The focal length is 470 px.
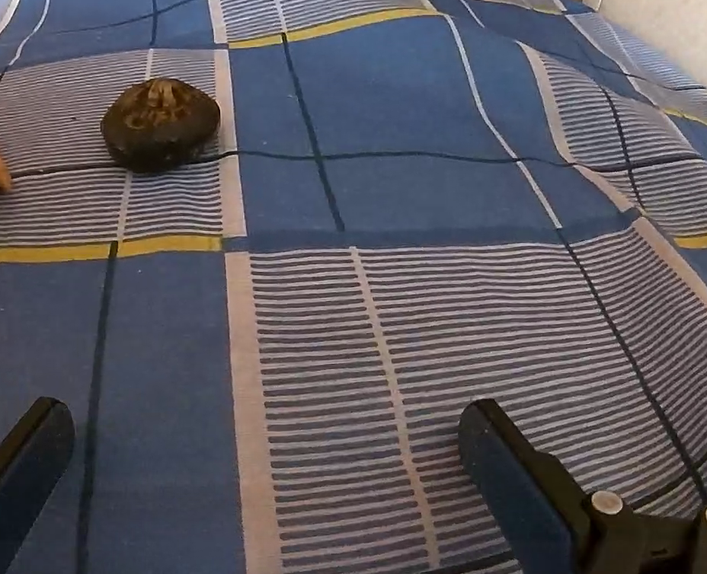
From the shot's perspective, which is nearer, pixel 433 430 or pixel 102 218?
pixel 433 430

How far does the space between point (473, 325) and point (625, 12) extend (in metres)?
0.55

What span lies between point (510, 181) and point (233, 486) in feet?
0.55

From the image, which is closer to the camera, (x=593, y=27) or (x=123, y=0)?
(x=123, y=0)

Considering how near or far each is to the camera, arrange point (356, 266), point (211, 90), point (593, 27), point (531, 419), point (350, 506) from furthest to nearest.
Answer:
point (593, 27) > point (211, 90) > point (356, 266) > point (531, 419) > point (350, 506)

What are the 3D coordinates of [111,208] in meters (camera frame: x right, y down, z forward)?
(-0.087, -0.028, 0.151)

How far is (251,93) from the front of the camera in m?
0.21

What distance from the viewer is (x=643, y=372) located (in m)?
0.14

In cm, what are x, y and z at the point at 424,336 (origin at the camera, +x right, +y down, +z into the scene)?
(2.2, 1.5, 14.0)

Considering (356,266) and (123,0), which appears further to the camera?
(123,0)

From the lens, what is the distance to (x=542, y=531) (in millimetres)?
72

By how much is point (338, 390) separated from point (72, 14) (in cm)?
31.4

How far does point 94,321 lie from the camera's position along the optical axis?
122 millimetres

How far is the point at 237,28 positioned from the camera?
0.24m

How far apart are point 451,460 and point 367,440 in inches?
0.90

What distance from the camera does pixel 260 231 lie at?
155 millimetres

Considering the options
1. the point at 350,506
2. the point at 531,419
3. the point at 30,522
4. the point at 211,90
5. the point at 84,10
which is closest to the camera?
the point at 30,522

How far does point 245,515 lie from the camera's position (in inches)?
3.84

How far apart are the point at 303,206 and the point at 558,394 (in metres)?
0.11

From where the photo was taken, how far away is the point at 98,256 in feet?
0.45

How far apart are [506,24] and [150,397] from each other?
0.38 m

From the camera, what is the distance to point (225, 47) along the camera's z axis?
23.5cm

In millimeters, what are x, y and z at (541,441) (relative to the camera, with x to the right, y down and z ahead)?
(56, 44, 124)
